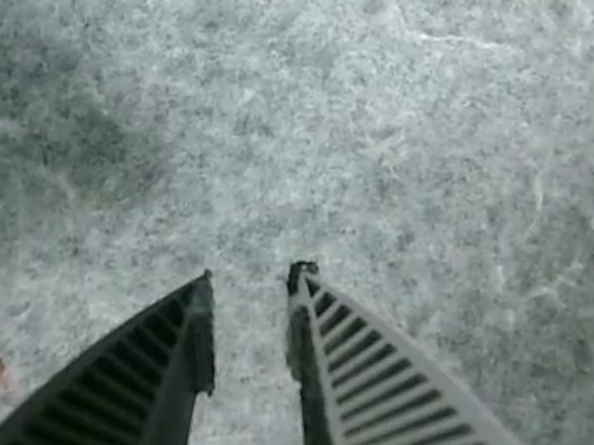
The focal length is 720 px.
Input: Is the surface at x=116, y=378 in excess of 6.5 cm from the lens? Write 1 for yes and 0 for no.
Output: 1
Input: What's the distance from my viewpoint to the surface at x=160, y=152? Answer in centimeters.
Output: Its depth is about 16.0 cm.
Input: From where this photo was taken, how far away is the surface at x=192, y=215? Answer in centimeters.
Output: Around 16.2 cm.
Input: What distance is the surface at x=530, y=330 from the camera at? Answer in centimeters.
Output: The camera is 19.4 cm from the surface at x=530, y=330.
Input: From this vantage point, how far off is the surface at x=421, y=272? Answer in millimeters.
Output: Depth: 183 mm.
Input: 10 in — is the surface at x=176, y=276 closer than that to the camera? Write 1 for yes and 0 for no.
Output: 1
